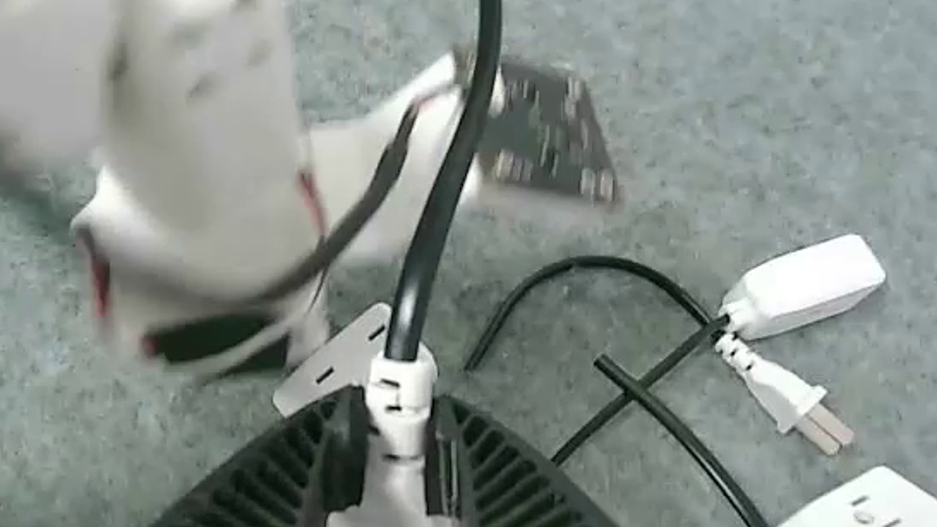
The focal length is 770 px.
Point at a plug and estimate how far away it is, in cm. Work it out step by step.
Pixel: (807, 285)
Edge pixels: (727, 313), (877, 261)
Span in the image = sqrt((877 - 727)^2 + (313 - 261)^2) = 159 px
True span: about 5.7 cm
Distance from the camera = focal length * true span / span in the image = 770 * 5.7 / 159 = 27.6 cm
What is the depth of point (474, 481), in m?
0.11
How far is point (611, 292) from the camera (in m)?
0.30
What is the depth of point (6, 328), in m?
0.27
